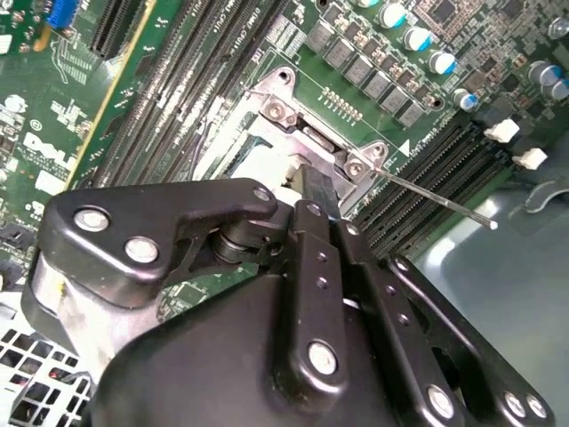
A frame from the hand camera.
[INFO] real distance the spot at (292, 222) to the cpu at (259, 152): 6.2 cm.
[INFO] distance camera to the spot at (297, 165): 16.6 cm.
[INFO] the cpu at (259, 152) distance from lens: 16.2 cm.
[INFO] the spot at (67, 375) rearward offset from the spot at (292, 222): 13.8 cm.
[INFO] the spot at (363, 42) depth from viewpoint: 14.3 cm.
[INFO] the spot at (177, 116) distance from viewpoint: 16.0 cm.
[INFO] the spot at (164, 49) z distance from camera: 14.5 cm.
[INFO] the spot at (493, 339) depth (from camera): 14.2 cm.
